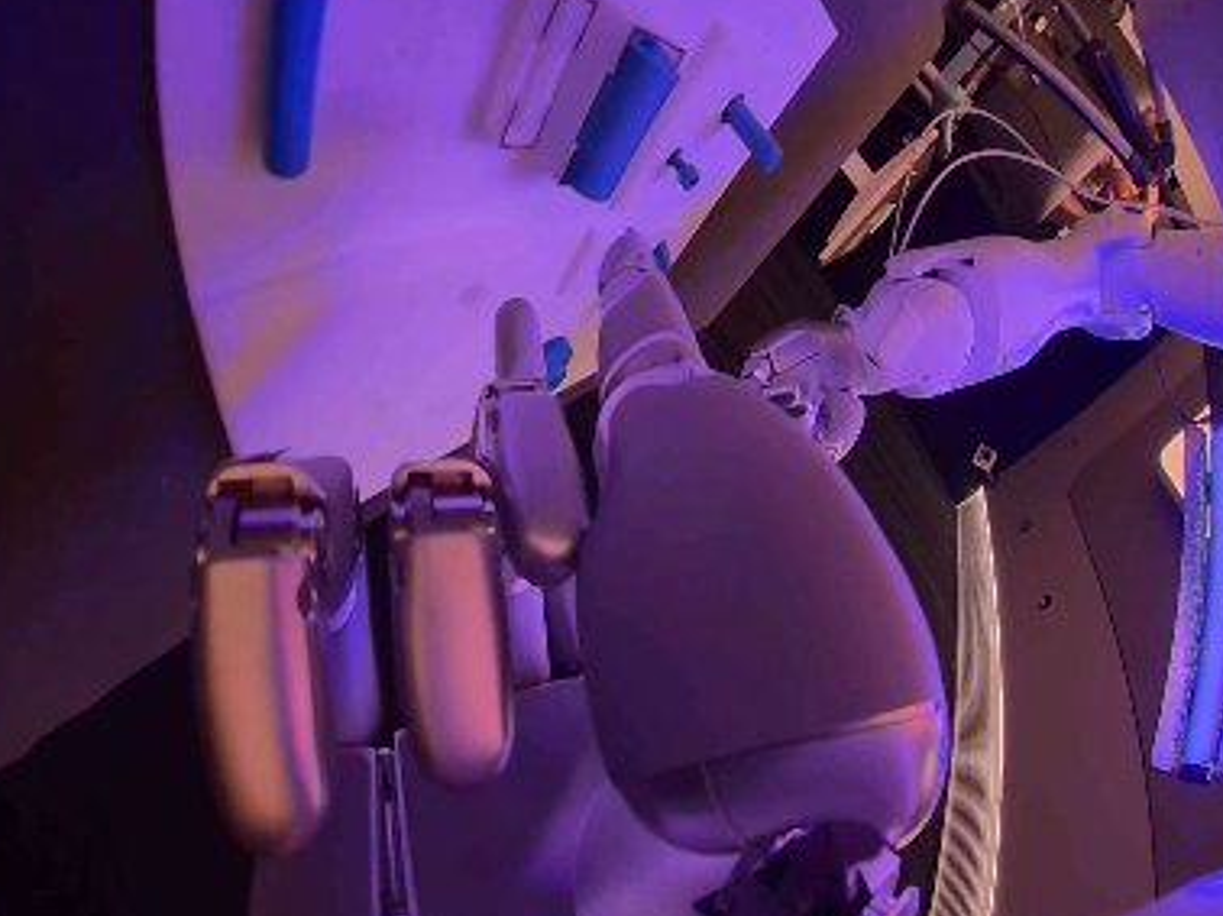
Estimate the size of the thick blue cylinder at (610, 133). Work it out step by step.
Real size ≈ 6.0 cm
Edges: (579, 189), (660, 45)
Apparent size = √((660 − 579)² + (189 − 45)²) = 165 px
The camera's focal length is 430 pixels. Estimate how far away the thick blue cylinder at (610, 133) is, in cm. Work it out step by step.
Depth = focal length × real size / apparent size = 430 × 6.0 / 165 = 15.6 cm
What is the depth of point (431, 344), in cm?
23.7
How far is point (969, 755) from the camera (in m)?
1.375
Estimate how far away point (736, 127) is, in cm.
24.6
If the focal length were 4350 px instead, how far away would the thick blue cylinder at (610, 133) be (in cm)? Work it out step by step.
Depth = focal length × real size / apparent size = 4350 × 6.0 / 165 = 158.2 cm
